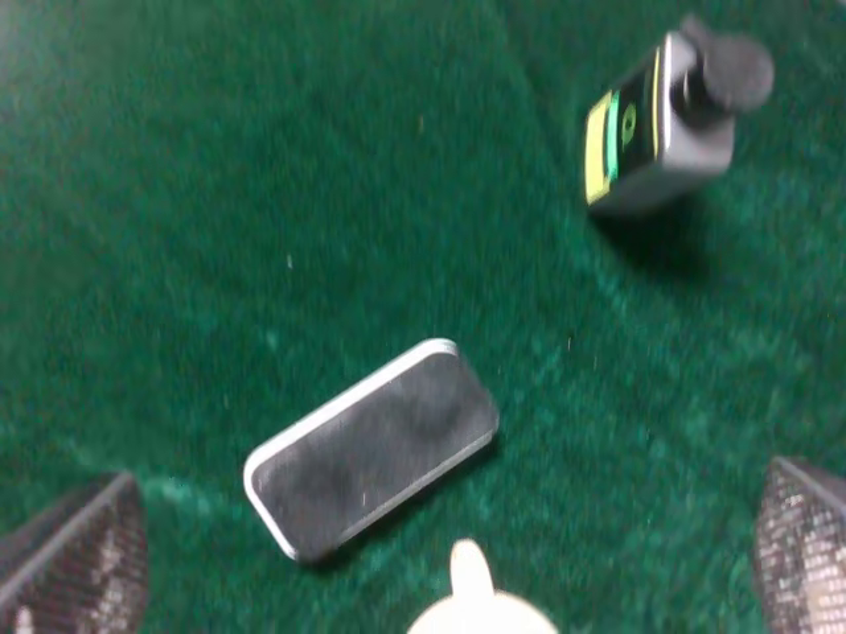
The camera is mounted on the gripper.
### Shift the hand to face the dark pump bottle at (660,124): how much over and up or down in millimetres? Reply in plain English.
Lining the jaws up with the dark pump bottle at (660,124) requires a translation of 108 mm right and 16 mm up.

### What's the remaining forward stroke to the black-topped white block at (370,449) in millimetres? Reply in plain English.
The remaining forward travel before the fingers are even with the black-topped white block at (370,449) is 243 mm.

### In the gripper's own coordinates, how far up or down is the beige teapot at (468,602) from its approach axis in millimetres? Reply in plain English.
For the arm to point straight at the beige teapot at (468,602), its up/down shift in the gripper's own frame is 193 mm down.

